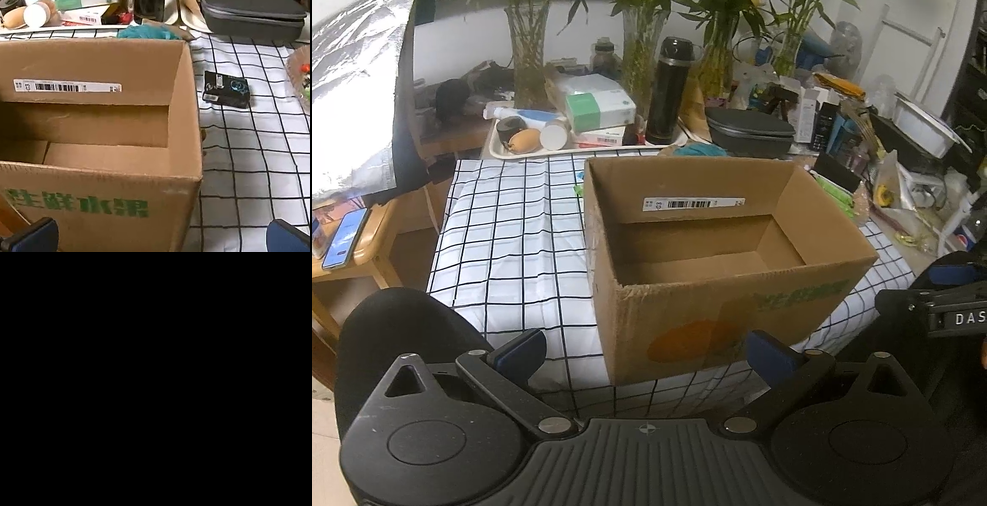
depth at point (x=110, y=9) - 25.5 in
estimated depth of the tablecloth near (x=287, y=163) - 16.6 in
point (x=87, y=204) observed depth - 9.1 in
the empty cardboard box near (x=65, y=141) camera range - 16.8 in
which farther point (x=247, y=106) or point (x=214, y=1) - point (x=214, y=1)
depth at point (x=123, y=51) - 12.7 in
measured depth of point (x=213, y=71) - 20.0 in
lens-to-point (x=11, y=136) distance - 16.4 in
